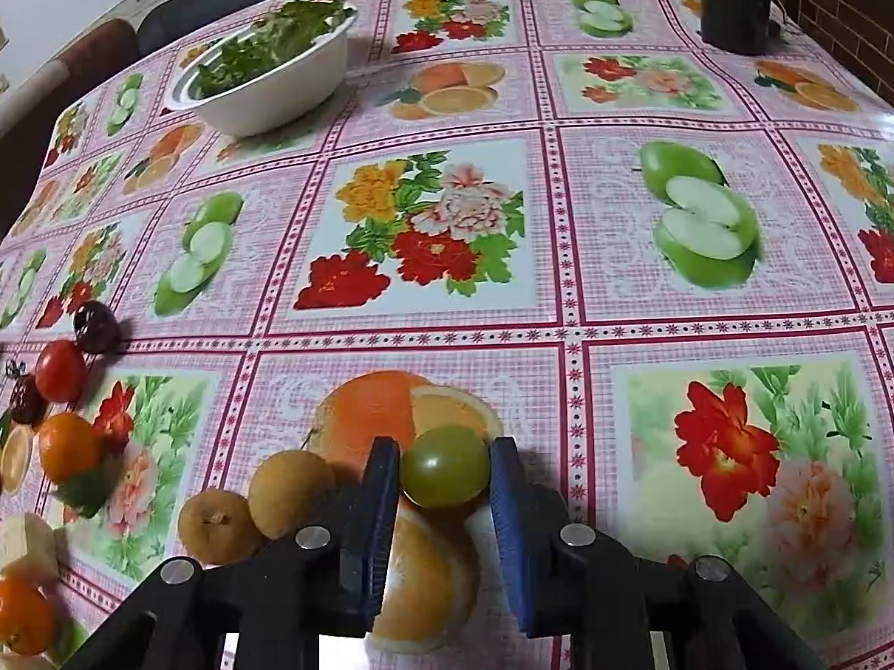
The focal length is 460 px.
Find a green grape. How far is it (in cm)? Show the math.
Position in the image: (442, 466)
Edges: (435, 427), (451, 506)
Apparent span = sqrt((451 - 435)^2 + (506 - 427)^2) = 81 px
True span ≈ 2.2 cm
Depth = focal length * true span / apparent span = 460 * 2.2 / 81 = 12.5 cm
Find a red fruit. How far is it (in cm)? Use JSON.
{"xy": [60, 373], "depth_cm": 16.9}
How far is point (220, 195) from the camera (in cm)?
24.4
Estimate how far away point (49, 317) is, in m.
0.234
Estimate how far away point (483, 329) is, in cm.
15.5
